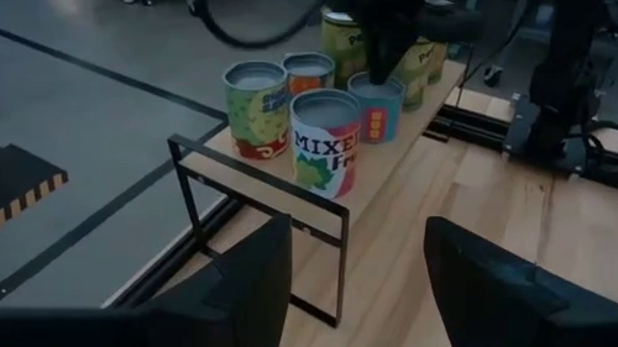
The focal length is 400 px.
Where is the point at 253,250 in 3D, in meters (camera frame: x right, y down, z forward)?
(-0.011, 0.016, 0.083)

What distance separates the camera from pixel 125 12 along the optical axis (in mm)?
3564

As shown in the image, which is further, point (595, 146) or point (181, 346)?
point (595, 146)

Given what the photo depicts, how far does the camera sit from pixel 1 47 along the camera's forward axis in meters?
3.06

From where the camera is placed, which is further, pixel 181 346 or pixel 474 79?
pixel 474 79

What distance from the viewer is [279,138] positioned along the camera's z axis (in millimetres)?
423

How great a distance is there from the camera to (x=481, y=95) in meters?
0.81

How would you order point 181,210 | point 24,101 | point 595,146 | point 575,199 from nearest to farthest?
1. point 575,199
2. point 595,146
3. point 181,210
4. point 24,101

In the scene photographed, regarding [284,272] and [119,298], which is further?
[119,298]

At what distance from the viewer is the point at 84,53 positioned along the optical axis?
297.8 cm

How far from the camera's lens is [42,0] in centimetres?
379.7

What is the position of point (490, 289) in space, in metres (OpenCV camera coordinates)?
(0.033, 0.021, 0.072)

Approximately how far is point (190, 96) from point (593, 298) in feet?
8.54

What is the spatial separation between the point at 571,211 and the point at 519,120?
201mm

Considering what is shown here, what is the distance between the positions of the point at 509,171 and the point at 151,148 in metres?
1.86

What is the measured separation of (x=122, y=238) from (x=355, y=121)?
1543mm

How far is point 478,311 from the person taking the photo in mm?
76

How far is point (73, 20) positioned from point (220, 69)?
5.388 ft

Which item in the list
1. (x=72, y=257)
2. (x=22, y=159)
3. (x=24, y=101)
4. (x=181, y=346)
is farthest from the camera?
(x=24, y=101)

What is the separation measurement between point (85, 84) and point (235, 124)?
2.66 m

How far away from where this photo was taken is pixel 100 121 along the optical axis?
2.31 meters

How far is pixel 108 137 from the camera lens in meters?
2.19

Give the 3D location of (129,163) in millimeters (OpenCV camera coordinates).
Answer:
(-880, -49, 2009)
